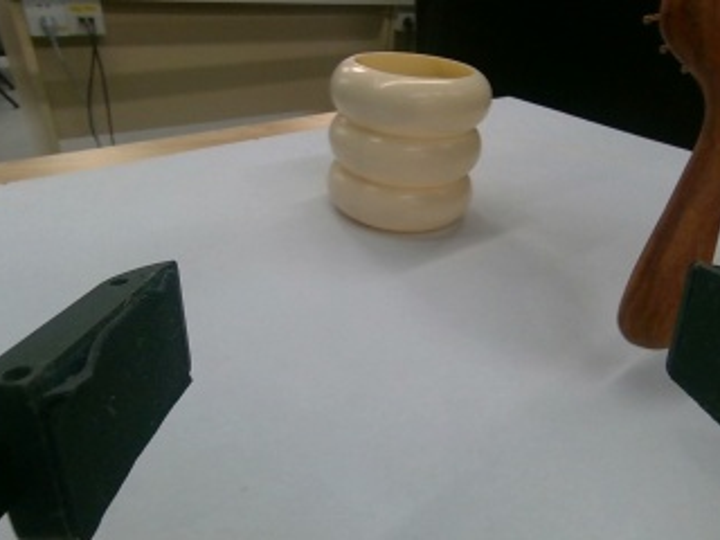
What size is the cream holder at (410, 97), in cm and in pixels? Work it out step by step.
Real size ~ 9.8 cm
Edge pixels: (329, 138), (479, 145)
Apparent size = sqrt((479 - 329)**2 + (145 - 138)**2) = 150 px
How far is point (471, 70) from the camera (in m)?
0.322
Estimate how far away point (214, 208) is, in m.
0.345
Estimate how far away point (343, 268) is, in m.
0.293
